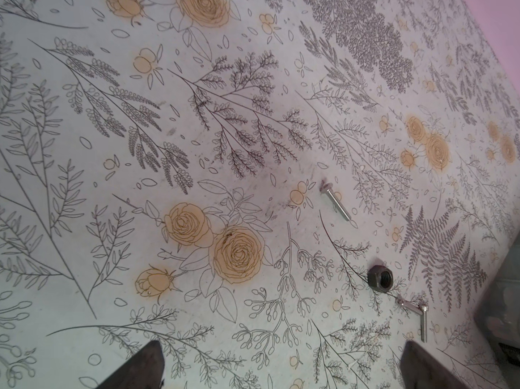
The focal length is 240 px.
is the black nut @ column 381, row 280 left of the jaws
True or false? False.
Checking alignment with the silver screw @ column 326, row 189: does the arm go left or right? Right.
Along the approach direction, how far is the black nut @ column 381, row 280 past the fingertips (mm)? Around 115 mm.
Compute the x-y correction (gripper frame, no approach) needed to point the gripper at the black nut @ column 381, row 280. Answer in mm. 90 mm to the right; 69 mm down.
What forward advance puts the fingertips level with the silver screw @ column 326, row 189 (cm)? Around 13.3 cm.
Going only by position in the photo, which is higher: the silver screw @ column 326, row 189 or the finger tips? The silver screw @ column 326, row 189.
